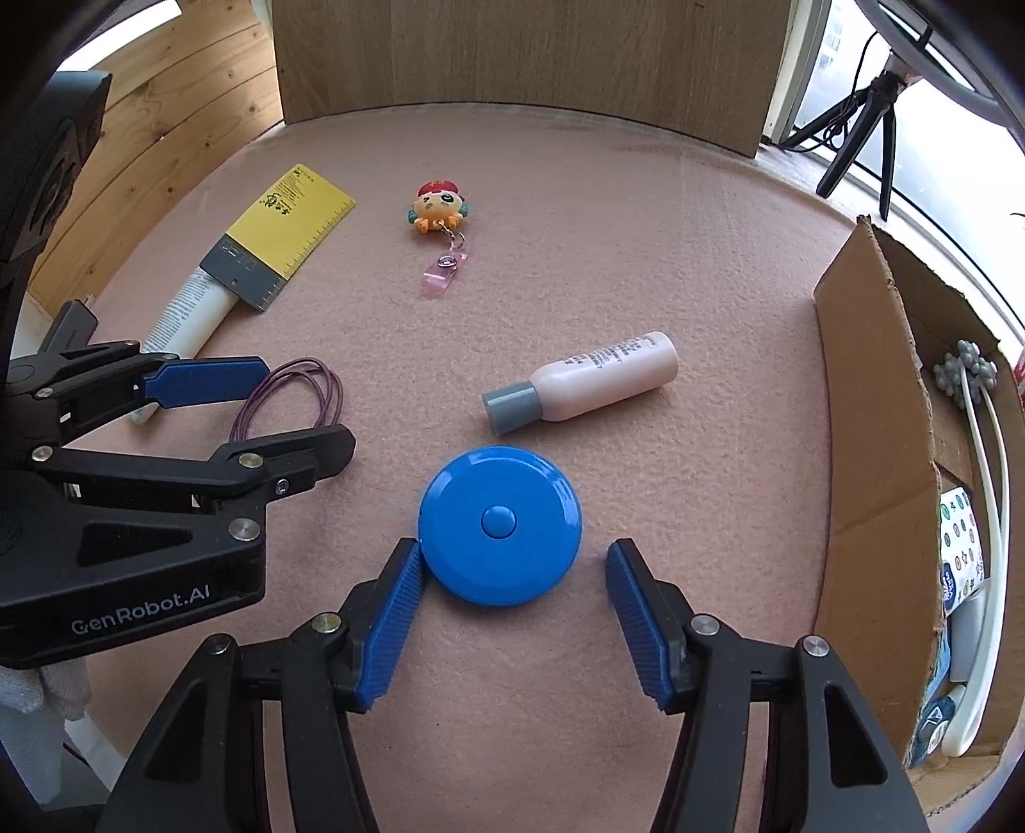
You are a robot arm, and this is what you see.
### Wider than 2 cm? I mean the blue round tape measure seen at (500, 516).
Yes

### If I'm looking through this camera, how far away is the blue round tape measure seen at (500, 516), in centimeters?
10.9 cm

